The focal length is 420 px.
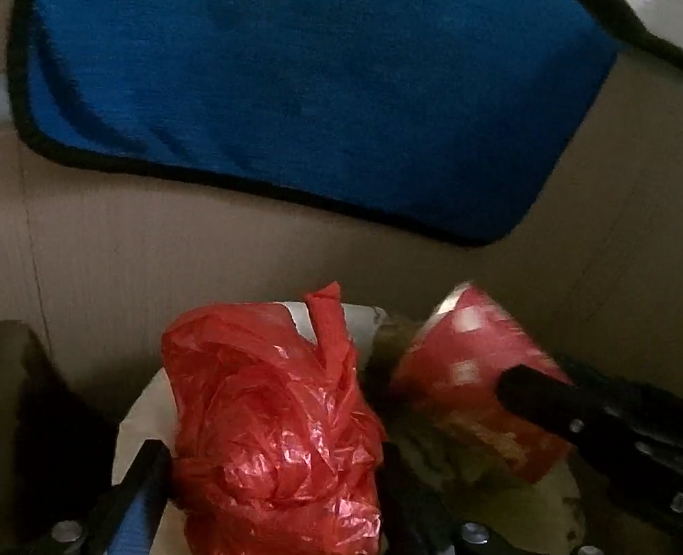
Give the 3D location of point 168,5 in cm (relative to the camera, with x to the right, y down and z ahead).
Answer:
(-6.3, -11.5, 13.7)

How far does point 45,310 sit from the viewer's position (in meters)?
0.201

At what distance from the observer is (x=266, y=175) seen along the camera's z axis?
21.5 centimetres

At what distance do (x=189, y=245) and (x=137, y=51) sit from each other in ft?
0.374

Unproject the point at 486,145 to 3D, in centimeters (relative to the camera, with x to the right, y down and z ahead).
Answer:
(9.9, -8.9, 26.4)

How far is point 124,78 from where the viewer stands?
0.484 feet

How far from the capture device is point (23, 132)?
130 mm

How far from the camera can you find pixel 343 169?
0.761 ft

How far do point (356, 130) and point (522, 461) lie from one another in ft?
0.590

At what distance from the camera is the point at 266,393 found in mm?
81

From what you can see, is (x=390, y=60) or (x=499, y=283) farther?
(x=499, y=283)

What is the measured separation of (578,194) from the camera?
33.0 cm

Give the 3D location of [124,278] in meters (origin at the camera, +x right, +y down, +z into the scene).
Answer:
(-0.121, -0.002, 0.217)

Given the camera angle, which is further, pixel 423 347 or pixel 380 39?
pixel 380 39

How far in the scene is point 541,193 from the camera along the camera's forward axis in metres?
0.330

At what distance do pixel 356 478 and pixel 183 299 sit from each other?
18.8 cm

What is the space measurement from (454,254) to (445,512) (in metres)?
0.270

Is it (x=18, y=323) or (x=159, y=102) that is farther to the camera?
(x=18, y=323)

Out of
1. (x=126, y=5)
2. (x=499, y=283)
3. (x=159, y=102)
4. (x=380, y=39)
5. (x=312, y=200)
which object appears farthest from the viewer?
(x=499, y=283)

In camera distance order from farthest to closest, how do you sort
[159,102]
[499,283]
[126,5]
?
1. [499,283]
2. [159,102]
3. [126,5]

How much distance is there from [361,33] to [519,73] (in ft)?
0.388

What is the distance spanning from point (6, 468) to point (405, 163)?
0.266m

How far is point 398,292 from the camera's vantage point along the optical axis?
1.080ft
